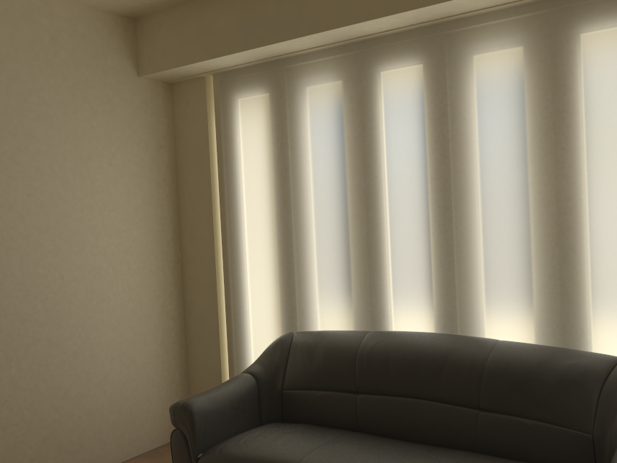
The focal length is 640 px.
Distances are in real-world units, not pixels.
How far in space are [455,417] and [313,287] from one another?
1314mm

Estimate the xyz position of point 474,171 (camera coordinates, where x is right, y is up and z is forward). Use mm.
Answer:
(886, 319, 3397)

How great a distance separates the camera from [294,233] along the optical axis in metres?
4.11

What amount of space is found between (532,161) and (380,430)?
1583 mm

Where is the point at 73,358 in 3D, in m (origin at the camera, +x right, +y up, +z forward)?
(-1.46, -0.79, 4.00)

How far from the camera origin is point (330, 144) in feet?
12.9

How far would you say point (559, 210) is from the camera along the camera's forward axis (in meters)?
3.15

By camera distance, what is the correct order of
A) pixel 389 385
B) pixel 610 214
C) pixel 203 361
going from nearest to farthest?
pixel 610 214
pixel 389 385
pixel 203 361

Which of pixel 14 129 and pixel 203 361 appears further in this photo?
pixel 203 361

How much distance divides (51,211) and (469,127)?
251 cm

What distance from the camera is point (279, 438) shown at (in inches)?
127

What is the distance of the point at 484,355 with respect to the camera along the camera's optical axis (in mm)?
3062

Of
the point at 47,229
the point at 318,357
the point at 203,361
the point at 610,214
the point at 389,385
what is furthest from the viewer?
the point at 203,361

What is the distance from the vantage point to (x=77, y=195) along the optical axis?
4057 millimetres

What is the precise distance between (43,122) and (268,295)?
1.75 m

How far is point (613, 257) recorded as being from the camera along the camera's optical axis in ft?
9.90

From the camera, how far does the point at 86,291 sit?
4089 mm

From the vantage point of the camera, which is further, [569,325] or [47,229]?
[47,229]

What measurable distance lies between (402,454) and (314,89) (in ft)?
7.25

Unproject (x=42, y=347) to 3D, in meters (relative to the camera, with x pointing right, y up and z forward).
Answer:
(-1.58, -0.69, 3.84)

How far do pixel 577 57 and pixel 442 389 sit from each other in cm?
174

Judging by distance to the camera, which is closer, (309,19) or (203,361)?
(309,19)

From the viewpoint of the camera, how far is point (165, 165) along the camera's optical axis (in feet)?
15.3
